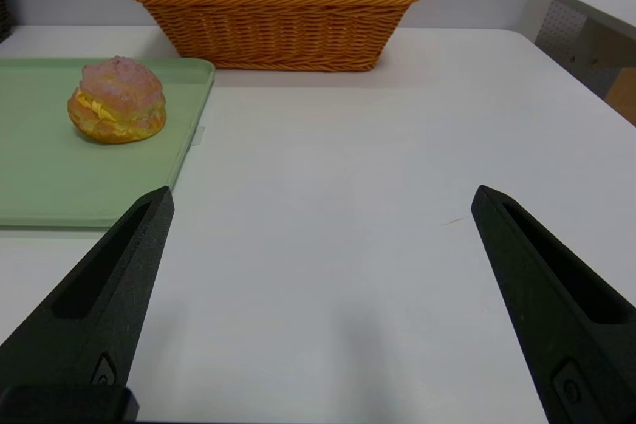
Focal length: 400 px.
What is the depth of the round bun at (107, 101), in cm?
32.5
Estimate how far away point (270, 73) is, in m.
0.452
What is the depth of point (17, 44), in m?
0.522
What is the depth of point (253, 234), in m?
0.260
